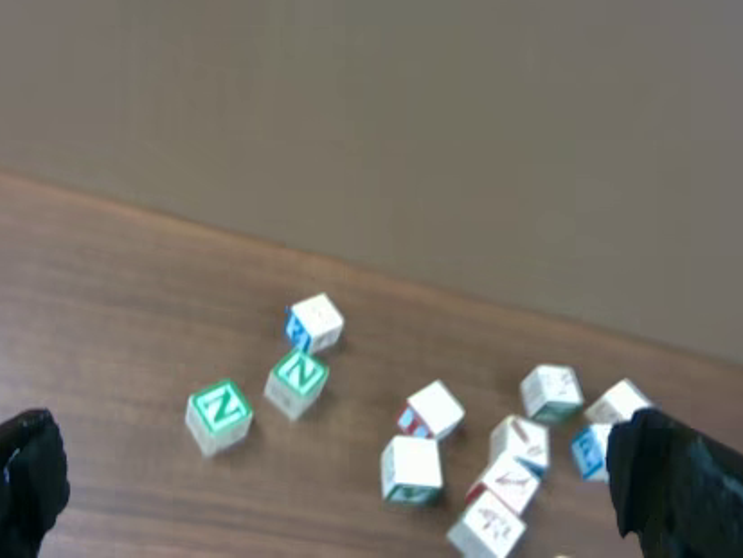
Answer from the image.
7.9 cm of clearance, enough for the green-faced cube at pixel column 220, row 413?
Yes.
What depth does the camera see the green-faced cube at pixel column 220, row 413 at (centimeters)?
Somewhere near 35.1 cm.
